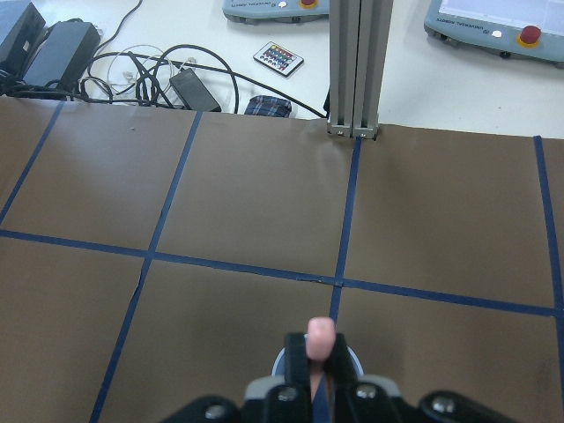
Q1. Work out how far the point at (478, 211) is from the camera's viewpoint.
A: 511 mm
B: 987 mm
A1. A

Q2. The point at (171, 338) — depth?
A: 963 mm
B: 479 mm
A2. B

Q3. How far back from the lens is the point at (205, 306)?
A: 493 mm
B: 928 mm
A3. A

Q4. Is the point at (418, 254) more in the foreground than the point at (471, 111)?
A: Yes
B: No
A4. A

Q5. please estimate depth for the point at (466, 276)
A: 476 mm
B: 947 mm
C: 239 mm
A5. A

Q6. is the point at (361, 233) closer than 700 mm to the camera
A: Yes
B: No
A6. A

